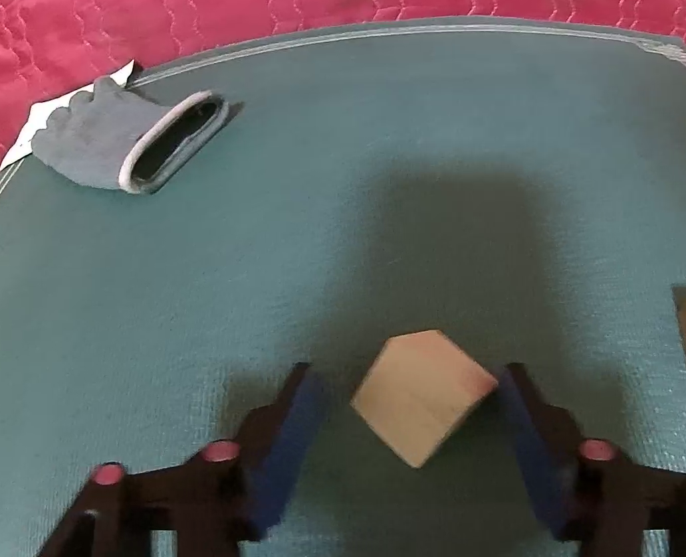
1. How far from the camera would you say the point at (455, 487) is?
Around 105 mm
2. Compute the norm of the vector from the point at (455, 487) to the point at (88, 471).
Around 130 mm
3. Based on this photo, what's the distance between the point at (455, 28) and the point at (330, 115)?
Around 189 mm
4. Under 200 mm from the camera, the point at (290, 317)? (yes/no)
Yes
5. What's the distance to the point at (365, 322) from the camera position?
Around 144 mm
